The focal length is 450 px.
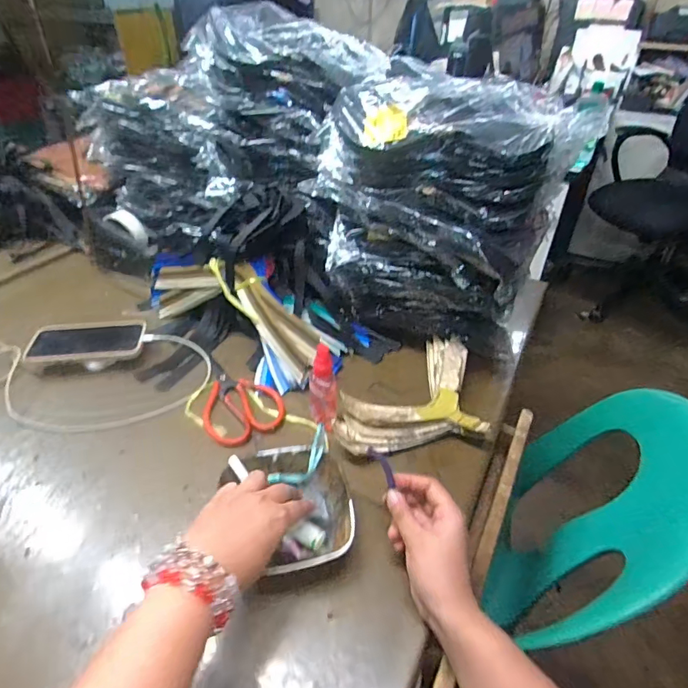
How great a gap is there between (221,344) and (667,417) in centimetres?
59.8

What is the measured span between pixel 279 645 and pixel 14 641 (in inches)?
8.84

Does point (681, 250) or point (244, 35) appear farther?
point (681, 250)

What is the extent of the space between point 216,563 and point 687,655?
1379 millimetres

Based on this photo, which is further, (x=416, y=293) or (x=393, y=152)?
(x=416, y=293)

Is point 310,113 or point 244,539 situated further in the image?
point 310,113

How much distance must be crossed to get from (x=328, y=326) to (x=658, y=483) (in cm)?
46.0

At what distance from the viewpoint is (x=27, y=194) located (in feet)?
3.084

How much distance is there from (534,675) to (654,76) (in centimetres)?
273.6

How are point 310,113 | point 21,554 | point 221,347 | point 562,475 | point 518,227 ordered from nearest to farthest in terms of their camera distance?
point 21,554, point 518,227, point 310,113, point 221,347, point 562,475

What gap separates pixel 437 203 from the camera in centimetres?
54.7

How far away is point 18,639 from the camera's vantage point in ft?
1.268

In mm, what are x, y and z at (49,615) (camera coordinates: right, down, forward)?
(-261, 241, 402)

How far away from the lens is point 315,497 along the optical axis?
18.75 inches

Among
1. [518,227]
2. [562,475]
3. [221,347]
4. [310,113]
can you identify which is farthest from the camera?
[562,475]

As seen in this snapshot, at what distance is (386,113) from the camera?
0.535m

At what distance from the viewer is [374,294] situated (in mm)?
681

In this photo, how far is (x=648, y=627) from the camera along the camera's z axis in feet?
3.885

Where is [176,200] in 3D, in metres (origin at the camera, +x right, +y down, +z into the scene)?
(-0.324, -0.277, 0.875)

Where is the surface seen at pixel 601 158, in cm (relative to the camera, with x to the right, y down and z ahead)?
(127.9, -92.0, 225.0)

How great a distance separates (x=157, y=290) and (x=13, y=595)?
1.533 feet

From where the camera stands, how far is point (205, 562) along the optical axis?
309 millimetres

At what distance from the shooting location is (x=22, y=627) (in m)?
0.394
